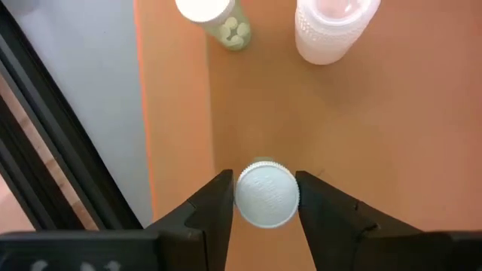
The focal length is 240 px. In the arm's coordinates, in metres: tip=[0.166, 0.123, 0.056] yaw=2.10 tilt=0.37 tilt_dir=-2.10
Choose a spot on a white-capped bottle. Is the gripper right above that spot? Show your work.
White-capped bottle: at (266, 193)
Going straight down, the gripper lands at: (265, 180)
Error right in the picture ≈ 0.002 m
Error up in the picture ≈ -0.002 m
Picture right, in the arm's axes = (cos(yaw), sin(yaw)) = (cos(2.10), sin(2.10)) = (-0.505, 0.863)
Picture up, in the arm's axes = (-sin(yaw), cos(yaw)) = (-0.863, -0.505)
Move = error right × picture right + error up × picture up = 0.002 × (-0.505, 0.863) + (-0.002) × (-0.863, -0.505) = (0.001, 0.003) m
Goal = tip + move = (0.166, 0.123) + (0.001, 0.003) = (0.167, 0.126) m
Distance to move = √(0.001² + 0.003²) = 0.003 m
Lined up (within 0.02 m)? 0.003 < 0.02, so yes
